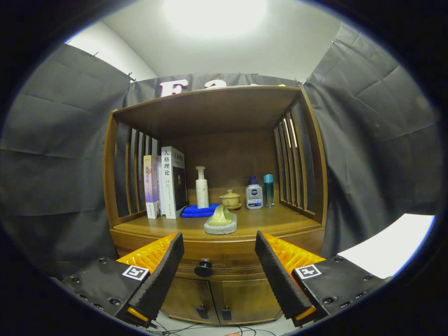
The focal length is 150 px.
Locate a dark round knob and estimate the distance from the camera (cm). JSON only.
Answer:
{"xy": [202, 268], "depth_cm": 23.4}

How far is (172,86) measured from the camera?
1.249 m

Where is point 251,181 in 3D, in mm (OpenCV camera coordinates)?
(103, 58, 560)

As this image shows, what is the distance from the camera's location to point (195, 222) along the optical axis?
1.361 feet

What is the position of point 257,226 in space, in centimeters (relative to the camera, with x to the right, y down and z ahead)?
(8.4, 16.6, 34.4)

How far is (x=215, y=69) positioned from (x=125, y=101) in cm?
156.0

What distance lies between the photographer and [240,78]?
1.376 meters

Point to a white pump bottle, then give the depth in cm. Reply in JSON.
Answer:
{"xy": [201, 188], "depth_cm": 55.2}

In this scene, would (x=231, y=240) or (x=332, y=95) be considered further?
(x=332, y=95)

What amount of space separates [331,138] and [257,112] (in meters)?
0.845

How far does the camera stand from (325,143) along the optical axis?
3.198 ft

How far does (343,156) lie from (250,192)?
0.798 meters

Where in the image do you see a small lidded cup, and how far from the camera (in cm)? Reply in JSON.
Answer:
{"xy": [230, 199], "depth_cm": 55.0}

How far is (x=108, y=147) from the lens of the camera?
332 millimetres

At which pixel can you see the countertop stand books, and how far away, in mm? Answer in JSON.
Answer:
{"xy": [167, 184], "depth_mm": 467}

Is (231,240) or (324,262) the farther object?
(231,240)

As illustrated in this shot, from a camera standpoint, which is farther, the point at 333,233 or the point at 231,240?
the point at 333,233

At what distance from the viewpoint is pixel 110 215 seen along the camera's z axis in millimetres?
313

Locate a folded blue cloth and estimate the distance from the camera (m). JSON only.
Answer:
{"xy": [198, 211], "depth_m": 0.484}

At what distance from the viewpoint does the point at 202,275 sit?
0.232 m

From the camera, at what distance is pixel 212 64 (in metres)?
1.911

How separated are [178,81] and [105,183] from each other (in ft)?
4.703
